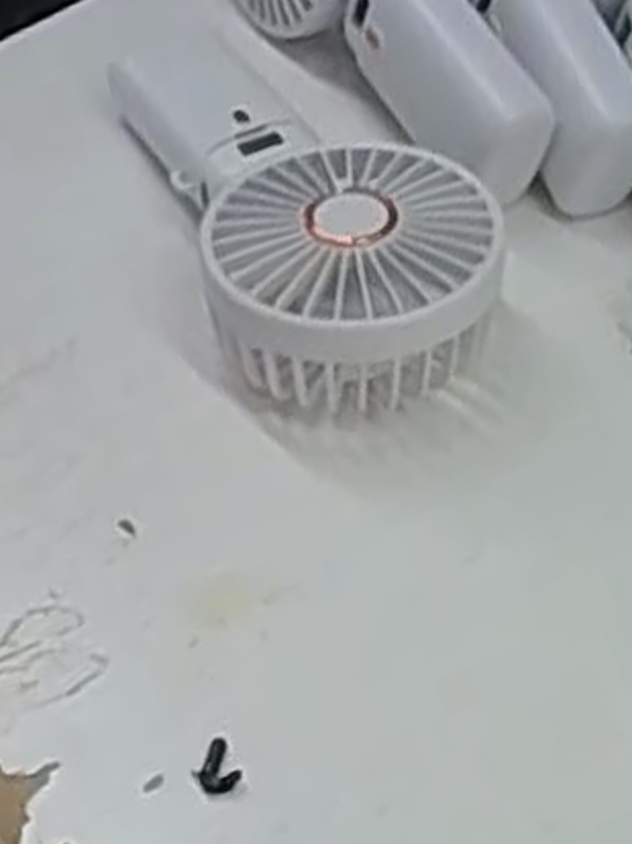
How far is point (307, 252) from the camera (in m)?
0.44
